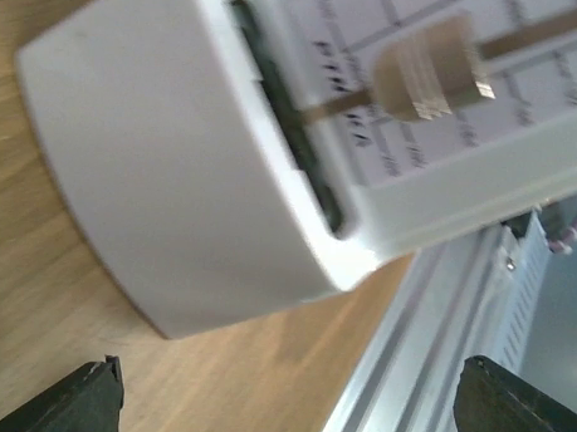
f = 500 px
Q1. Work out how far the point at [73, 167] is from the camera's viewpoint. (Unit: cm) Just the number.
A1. 12.4

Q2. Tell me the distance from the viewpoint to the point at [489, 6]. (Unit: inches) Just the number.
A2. 3.5

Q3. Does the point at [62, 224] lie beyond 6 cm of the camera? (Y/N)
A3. Y

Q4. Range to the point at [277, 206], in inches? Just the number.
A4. 4.0

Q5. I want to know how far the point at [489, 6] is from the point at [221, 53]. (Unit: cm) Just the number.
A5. 5.0

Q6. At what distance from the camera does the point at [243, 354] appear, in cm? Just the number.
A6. 16.5

